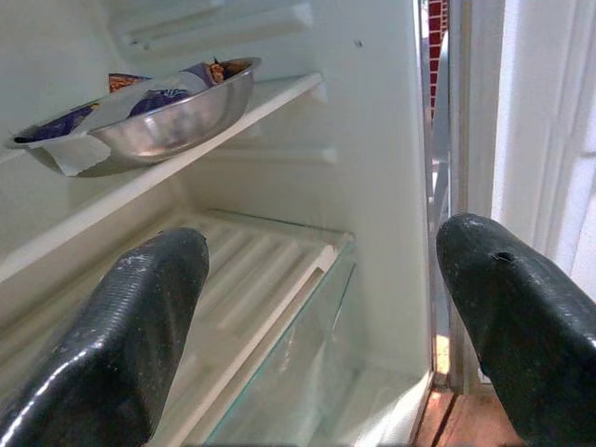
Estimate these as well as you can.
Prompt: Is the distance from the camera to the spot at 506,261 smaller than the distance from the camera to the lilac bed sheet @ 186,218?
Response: I can't tell, because I don't see any lilac bed sheet.

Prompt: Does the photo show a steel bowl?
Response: yes

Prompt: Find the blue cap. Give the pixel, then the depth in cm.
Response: I can't answer that: there isn't a blue cap in the photo.

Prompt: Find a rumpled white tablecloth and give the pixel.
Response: I don't see the rumpled white tablecloth anywhere in the frame.

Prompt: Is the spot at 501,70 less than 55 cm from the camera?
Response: yes

